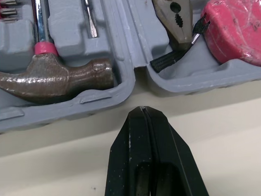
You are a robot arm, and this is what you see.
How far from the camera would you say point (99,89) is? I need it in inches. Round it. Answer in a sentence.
The distance from the camera to point (99,89) is 4 in.
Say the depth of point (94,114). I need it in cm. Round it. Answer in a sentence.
Relative to the camera, point (94,114) sits at a depth of 10 cm.
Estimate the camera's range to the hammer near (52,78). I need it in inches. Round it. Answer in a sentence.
The distance between the lens and the hammer near (52,78) is 3 in.
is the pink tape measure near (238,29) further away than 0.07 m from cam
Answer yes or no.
Yes.
